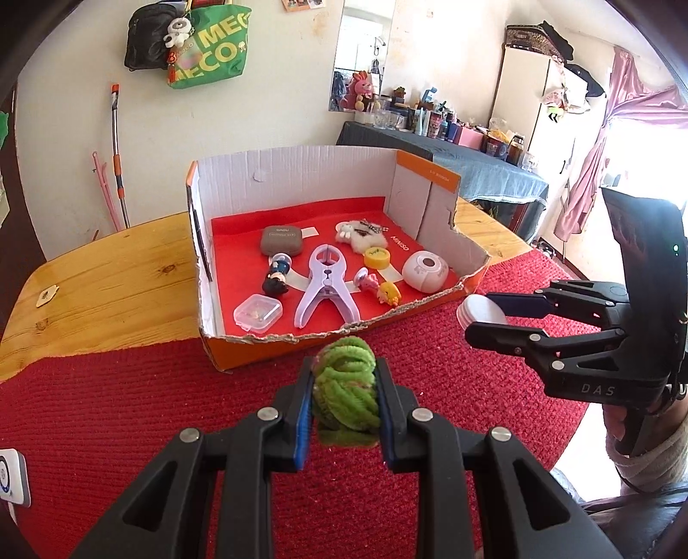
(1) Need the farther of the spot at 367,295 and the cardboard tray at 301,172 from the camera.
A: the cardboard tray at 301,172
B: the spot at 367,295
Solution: A
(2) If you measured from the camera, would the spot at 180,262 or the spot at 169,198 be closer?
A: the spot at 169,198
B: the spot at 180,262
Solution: B
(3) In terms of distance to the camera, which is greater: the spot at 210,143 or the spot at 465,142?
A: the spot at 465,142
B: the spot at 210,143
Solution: A
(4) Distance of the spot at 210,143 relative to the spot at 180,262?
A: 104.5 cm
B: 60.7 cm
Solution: A
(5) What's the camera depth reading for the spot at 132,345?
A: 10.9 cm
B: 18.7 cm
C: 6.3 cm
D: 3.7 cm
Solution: B
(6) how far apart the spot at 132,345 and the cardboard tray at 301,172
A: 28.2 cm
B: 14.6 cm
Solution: A
